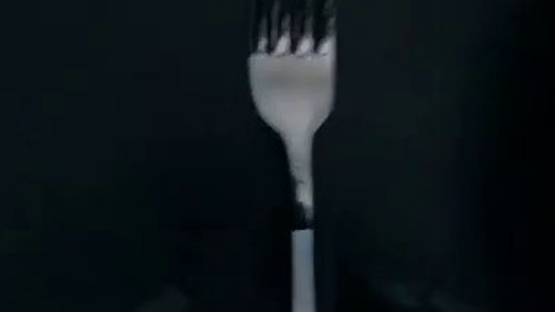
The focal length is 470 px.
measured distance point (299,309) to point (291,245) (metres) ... 0.015
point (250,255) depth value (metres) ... 0.108
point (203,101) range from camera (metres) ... 0.110
